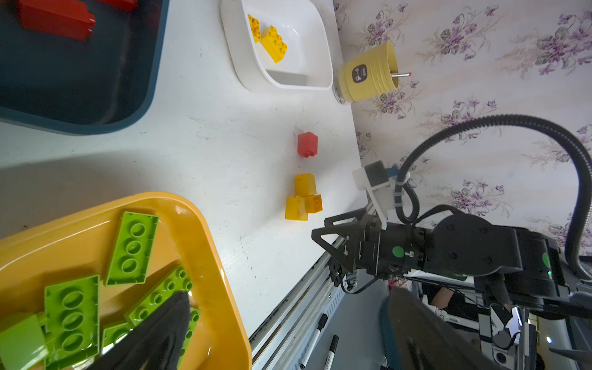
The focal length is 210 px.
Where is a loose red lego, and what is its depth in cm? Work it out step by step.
Location: (307, 144)
Edges: (307, 132), (307, 157)
Apparent span = 157 - 132 = 25 px
Actual span ~ 5.0 cm
Distance = focal length * actual span / apparent span = 210 * 5.0 / 25 = 42.0 cm
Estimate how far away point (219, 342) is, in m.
0.264
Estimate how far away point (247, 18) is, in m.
0.279
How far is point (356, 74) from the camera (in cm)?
55.1
